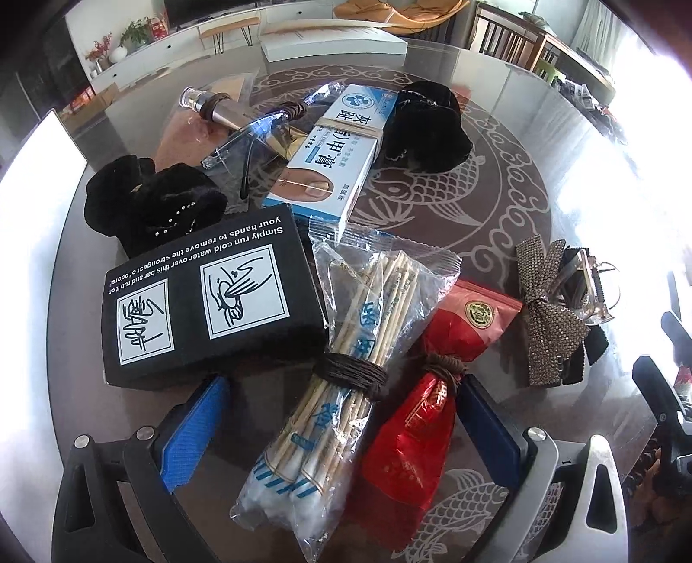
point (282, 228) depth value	10.3 cm
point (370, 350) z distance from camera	9.5 cm
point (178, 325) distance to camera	8.9 cm
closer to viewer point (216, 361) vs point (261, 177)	point (216, 361)
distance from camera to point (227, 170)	13.5 cm
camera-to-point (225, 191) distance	14.2 cm
